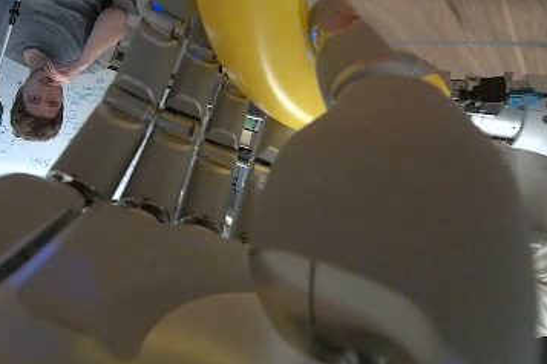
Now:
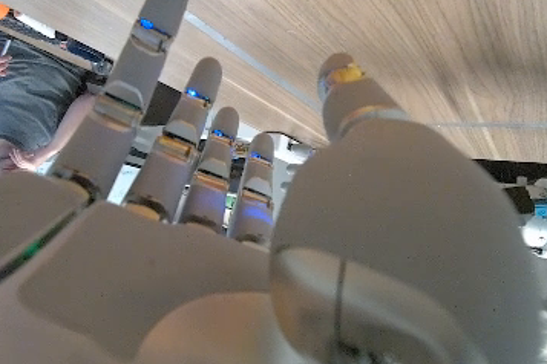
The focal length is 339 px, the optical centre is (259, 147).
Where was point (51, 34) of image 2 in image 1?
out of view
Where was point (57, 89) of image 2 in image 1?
[83, 1]
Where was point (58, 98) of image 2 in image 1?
[85, 11]
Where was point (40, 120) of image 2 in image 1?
[69, 32]
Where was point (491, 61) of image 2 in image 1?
out of view
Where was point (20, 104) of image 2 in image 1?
[49, 15]
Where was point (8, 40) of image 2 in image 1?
out of view
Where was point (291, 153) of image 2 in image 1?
hidden
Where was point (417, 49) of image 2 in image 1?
out of view
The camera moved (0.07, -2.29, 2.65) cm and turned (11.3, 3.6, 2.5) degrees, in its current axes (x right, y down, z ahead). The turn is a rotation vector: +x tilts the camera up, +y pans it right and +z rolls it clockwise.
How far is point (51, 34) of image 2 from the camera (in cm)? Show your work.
Same point in image 1: out of view, so can't triangulate
Estimated depth ≈ 88.0 cm
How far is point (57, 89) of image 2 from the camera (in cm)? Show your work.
Same point in image 1: (83, 1)
Lens distortion: small, but non-square pixels can throw off triangulation
Estimated depth ≈ 137.6 cm
